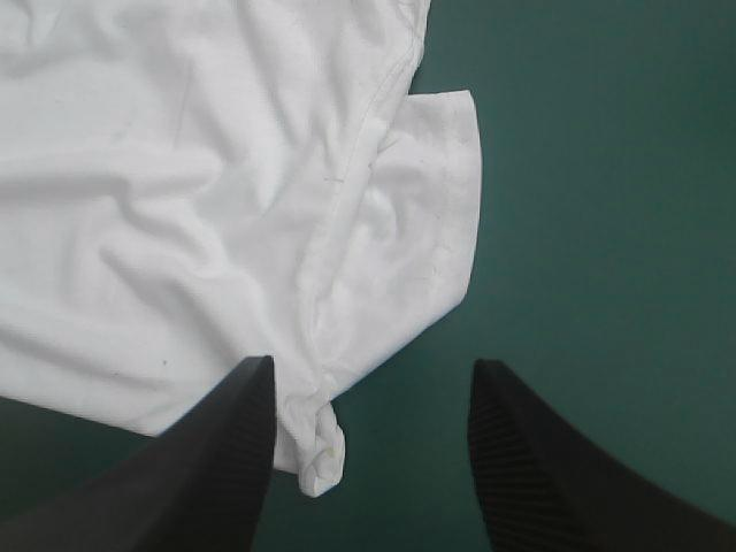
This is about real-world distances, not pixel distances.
- point column 588, row 317 distance from point column 357, row 99: 0.19 meters
- point column 82, row 462 depth estimate: 0.33 meters
- sensor-to-point column 319, row 212 distance: 0.34 meters
- point column 477, row 528 camera distance: 0.32 meters
- viewer distance to point column 357, row 99: 0.35 meters
- point column 588, row 317 distance from lens: 0.34 meters
- lens-to-point column 703, row 304 distance: 0.33 meters
